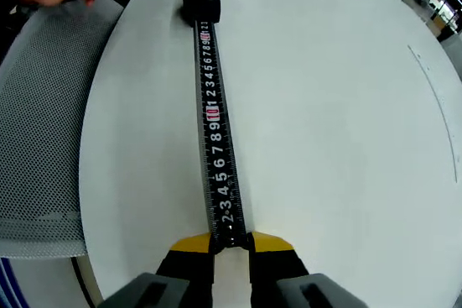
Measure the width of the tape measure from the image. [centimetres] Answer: 2.3
